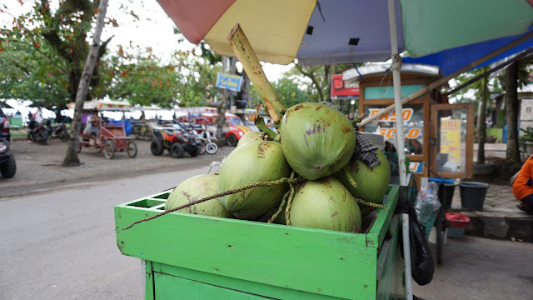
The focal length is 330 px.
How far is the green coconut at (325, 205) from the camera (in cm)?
116.3
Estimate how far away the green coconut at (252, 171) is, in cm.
121.8
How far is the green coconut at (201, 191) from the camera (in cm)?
136.4
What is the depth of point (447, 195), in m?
4.777
